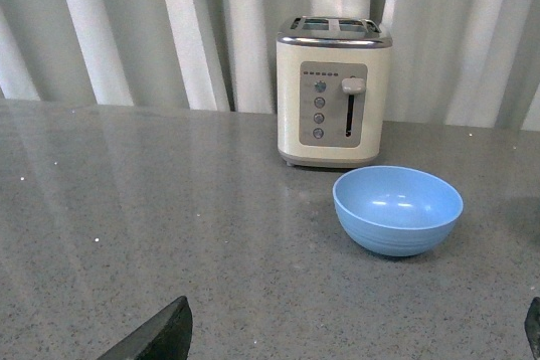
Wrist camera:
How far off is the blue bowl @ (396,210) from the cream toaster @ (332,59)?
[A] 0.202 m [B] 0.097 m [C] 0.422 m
[A] 0.202 m
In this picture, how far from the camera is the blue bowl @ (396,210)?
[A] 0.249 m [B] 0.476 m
[B] 0.476 m
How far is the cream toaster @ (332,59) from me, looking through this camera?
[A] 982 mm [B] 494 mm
[B] 494 mm
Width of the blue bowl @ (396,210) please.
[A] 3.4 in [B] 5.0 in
[B] 5.0 in
